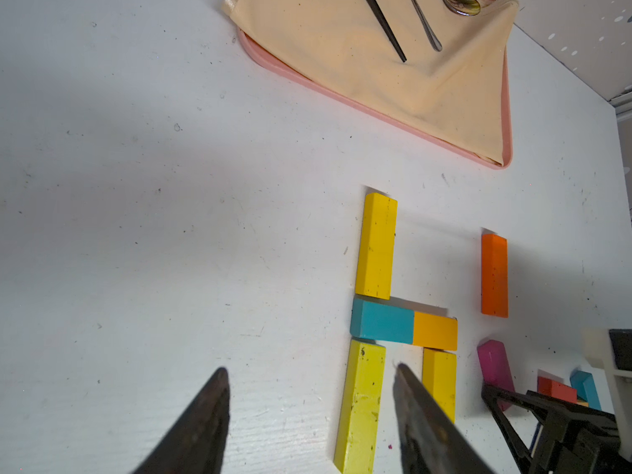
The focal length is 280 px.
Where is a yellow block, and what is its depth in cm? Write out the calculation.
Pixel: (354, 455)
Endpoints: (341, 405), (378, 410)
Size in the image = sqrt((378 - 341)**2 + (410 - 405)**2) = 37 px
True size ~ 3.1 cm
Distance = focal length * true size / size in the image = 280 * 3.1 / 37 = 23.5 cm
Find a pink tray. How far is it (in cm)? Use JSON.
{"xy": [265, 59], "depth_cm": 24.1}
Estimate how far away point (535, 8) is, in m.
0.498
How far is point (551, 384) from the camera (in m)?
0.340
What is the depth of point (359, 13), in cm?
30.5
